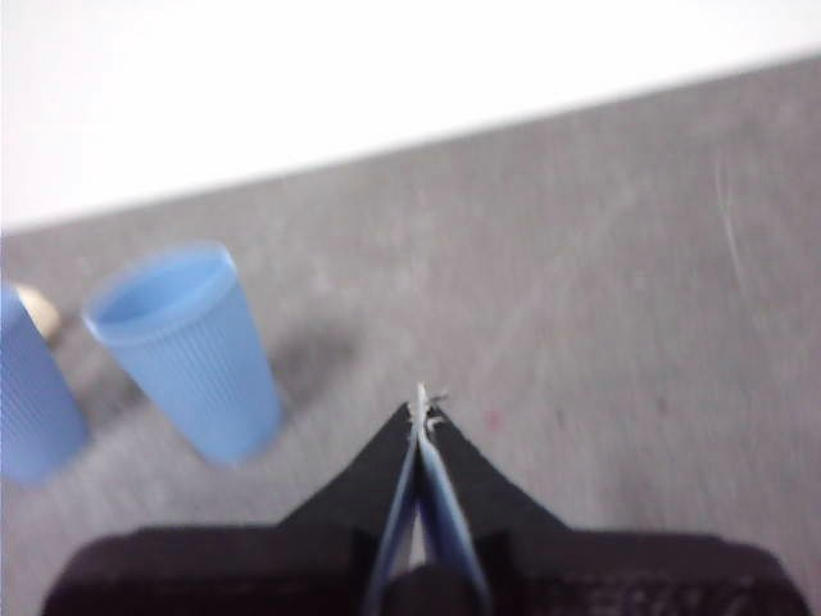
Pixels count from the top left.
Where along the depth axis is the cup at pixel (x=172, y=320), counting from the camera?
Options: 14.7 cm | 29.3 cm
29.3 cm

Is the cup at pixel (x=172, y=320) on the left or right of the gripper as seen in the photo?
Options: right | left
left

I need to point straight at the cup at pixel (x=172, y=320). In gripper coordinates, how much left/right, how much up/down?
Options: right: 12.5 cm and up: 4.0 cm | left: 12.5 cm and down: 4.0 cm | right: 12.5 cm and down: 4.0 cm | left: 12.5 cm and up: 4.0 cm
left: 12.5 cm and down: 4.0 cm

